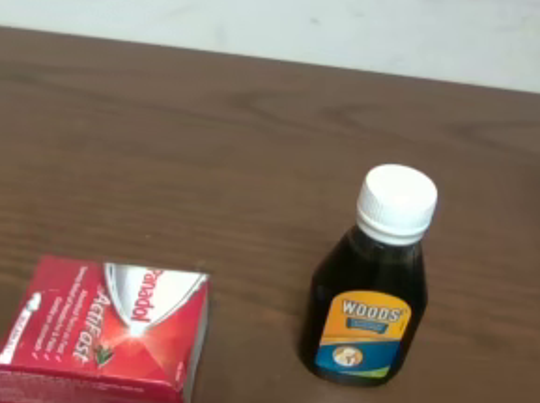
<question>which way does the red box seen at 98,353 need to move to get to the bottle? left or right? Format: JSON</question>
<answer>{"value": "right"}</answer>
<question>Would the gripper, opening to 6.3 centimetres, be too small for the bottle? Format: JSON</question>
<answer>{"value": false}</answer>
